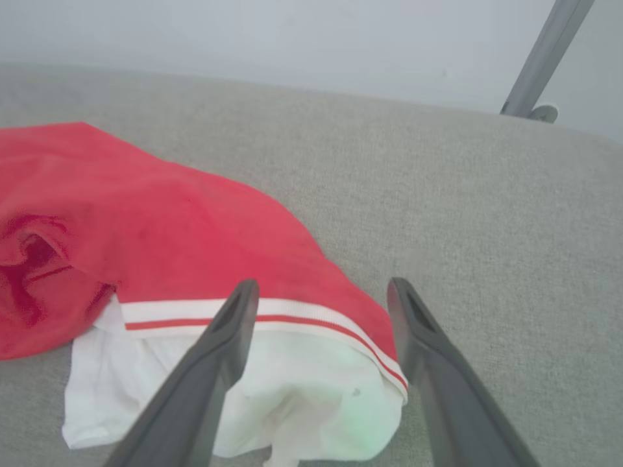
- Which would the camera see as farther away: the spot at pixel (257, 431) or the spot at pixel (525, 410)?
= spot at pixel (525, 410)
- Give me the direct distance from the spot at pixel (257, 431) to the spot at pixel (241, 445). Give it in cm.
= 1.8
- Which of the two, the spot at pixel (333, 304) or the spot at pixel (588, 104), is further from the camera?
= spot at pixel (588, 104)
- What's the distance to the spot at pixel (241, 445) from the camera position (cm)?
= 15.7
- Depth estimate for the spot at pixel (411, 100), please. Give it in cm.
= 50.6
